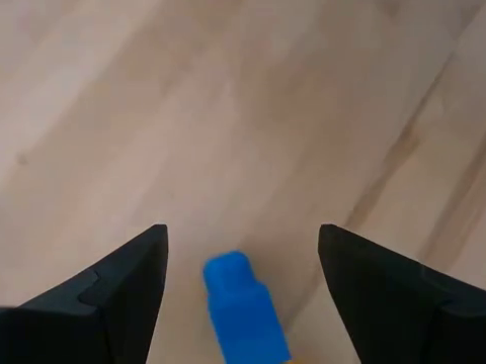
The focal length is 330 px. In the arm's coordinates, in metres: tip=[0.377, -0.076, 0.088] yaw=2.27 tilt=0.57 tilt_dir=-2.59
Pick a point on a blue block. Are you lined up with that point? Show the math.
Blue block: pixel (240, 304)
Spot straight below the gripper: (213, 248)
Error right in the image ≈ 0.010 m
Error up in the image ≈ -0.030 m
Image right, in the arm's axes = (cos(yaw), sin(yaw)) = (cos(2.27), sin(2.27)) = (-0.644, 0.765)
Image up, in the arm's axes = (-sin(yaw), cos(yaw)) = (-0.765, -0.644)
Move = error right * image right + error up * image up = 0.010 * (-0.644, 0.765) + (-0.030) * (-0.765, -0.644) = (0.017, 0.027) m
New position = tip + move = (0.377, -0.076) + (0.017, 0.027) = (0.394, -0.049) m
Distance to move = sqrt(0.017^2 + 0.027^2) = 0.032 m
Lined up (within 0.02 m)? 0.032 >= 0.02, so no
